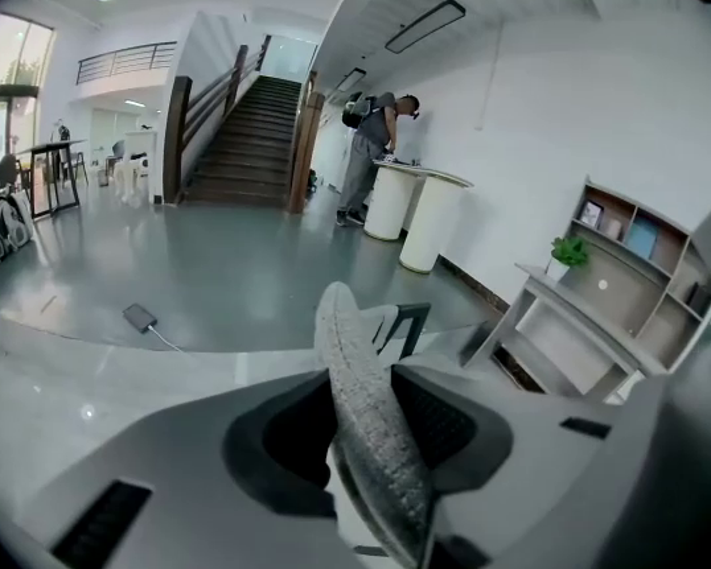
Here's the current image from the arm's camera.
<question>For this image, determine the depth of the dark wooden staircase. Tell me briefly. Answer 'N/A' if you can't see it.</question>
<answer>Estimated at 2.21 m.</answer>
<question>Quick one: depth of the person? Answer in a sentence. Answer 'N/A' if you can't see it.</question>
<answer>It's about 1.76 m away.</answer>
